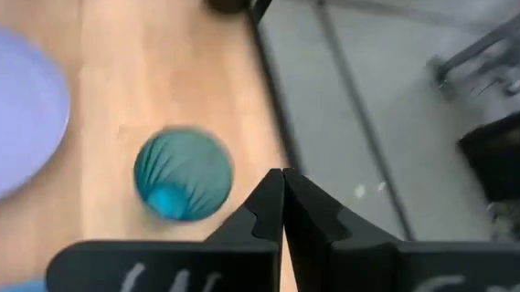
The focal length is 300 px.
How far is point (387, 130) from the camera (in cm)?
185.6
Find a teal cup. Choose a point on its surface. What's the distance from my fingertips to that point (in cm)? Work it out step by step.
Where the fingertips would meet: at (281, 179), depth ≈ 10.9 cm
Teal cup: at (182, 170), depth ≈ 26.4 cm
Ahead = object depth - fingertip depth = 26.4 - 10.9 = 15.5 cm
Right of the fingertips ≈ -7.3 cm
Down from the fingertips ≈ 1.8 cm
Distance = √(ahead² + right² + down²) = √(15.5² + (-7.3)² + 1.8²) = 17.2 cm
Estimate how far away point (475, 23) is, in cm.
297.1
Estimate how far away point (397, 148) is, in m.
1.82
